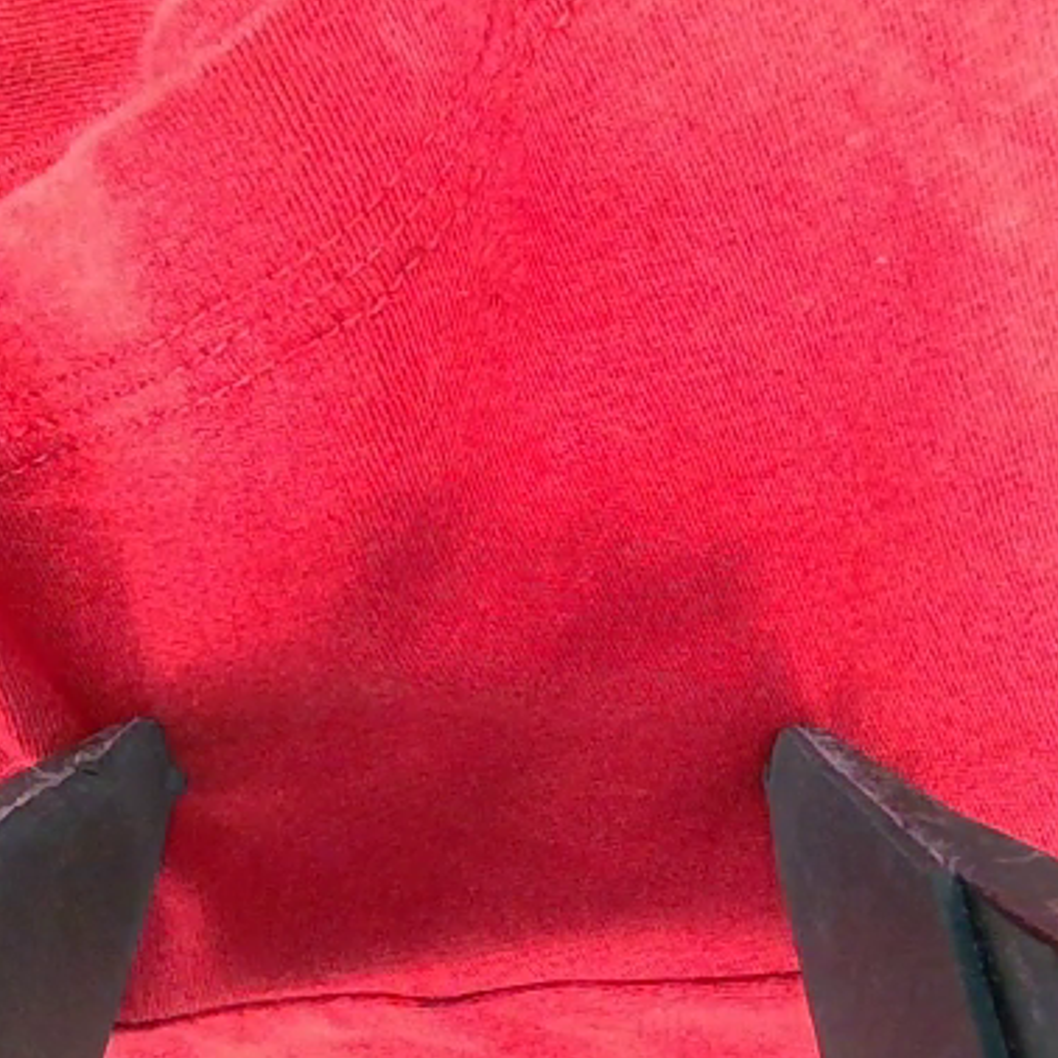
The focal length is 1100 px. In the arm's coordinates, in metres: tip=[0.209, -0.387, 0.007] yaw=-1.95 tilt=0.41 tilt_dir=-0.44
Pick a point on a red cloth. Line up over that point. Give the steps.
Red cloth: at (482, 384)
Going straight down, the gripper lands at: (462, 750)
Offset right in the picture ≈ 0.003 m
Offset up in the picture ≈ 0.051 m
Picture right, in the arm's axes = (cos(yaw), sin(yaw)) = (cos(-1.95), sin(-1.95)) = (-0.370, -0.929)
Picture up, in the arm's axes = (-sin(yaw), cos(yaw)) = (0.929, -0.370)
Move = offset right × picture right + offset up × picture up = 0.003 × (-0.370, -0.929) + 0.051 × (0.929, -0.370) = (0.046, -0.022) m
Goal = tip + move = (0.209, -0.387) + (0.046, -0.022) = (0.255, -0.409) m
Length of the move = √(0.046² + (-0.022)²) = 0.051 m
Lined up to begin with (within 0.02 m)? 0.051 ≥ 0.02, so no
